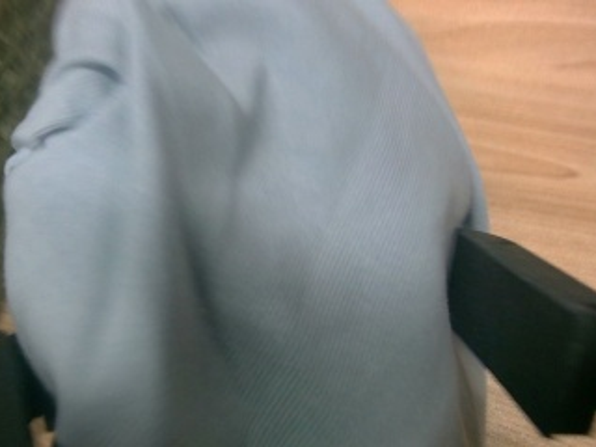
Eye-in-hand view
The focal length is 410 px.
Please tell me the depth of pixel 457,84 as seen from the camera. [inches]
7
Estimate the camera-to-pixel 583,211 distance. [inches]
6
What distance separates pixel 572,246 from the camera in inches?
6
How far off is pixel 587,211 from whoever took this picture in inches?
6
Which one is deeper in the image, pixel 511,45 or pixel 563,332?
pixel 511,45
